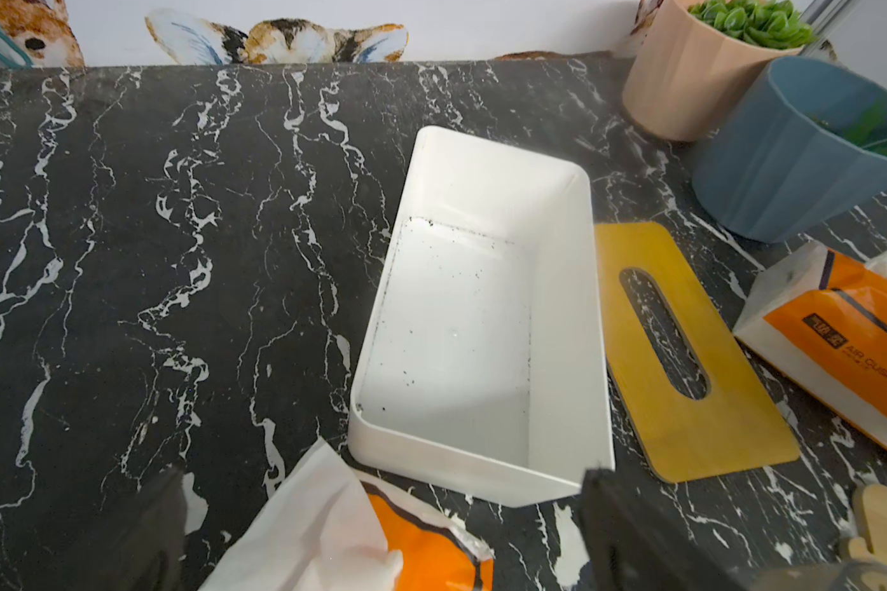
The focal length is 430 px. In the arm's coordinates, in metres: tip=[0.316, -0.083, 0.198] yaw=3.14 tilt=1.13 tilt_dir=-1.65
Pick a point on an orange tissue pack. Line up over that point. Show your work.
Orange tissue pack: at (427, 572)
Where the gripper would land: (349, 545)
Offset right in the image ≈ 0.036 m
Offset up in the image ≈ -0.009 m
Image right, in the arm's axes = (cos(yaw), sin(yaw)) = (cos(3.14), sin(3.14)) = (-1.000, 0.002)
Image up, in the arm's axes = (-sin(yaw), cos(yaw)) = (-0.002, -1.000)
Move = offset right × image right + offset up × image up = 0.036 × (-1.000, 0.002) + (-0.009) × (-0.002, -1.000) = (-0.036, 0.009) m
New position = tip + move = (0.316, -0.083) + (-0.036, 0.009) = (0.280, -0.074) m
Length of the move = √((-0.036)² + 0.009²) = 0.037 m
Lined up already (within 0.02 m)? 0.037 ≥ 0.02, so no
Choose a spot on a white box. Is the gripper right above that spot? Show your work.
White box: at (566, 341)
Where the gripper would land: (349, 545)
Offset right in the image ≈ 0.133 m
Offset up in the image ≈ 0.104 m
Image right, in the arm's axes = (cos(yaw), sin(yaw)) = (cos(3.14), sin(3.14)) = (-1.000, 0.002)
Image up, in the arm's axes = (-sin(yaw), cos(yaw)) = (-0.002, -1.000)
Move = offset right × image right + offset up × image up = 0.133 × (-1.000, 0.002) + 0.104 × (-0.002, -1.000) = (-0.133, -0.104) m
New position = tip + move = (0.316, -0.083) + (-0.133, -0.104) = (0.183, -0.187) m
Length of the move = √((-0.133)² + (-0.104)²) = 0.169 m
Lined up (within 0.02 m)? 0.169 ≥ 0.02, so no
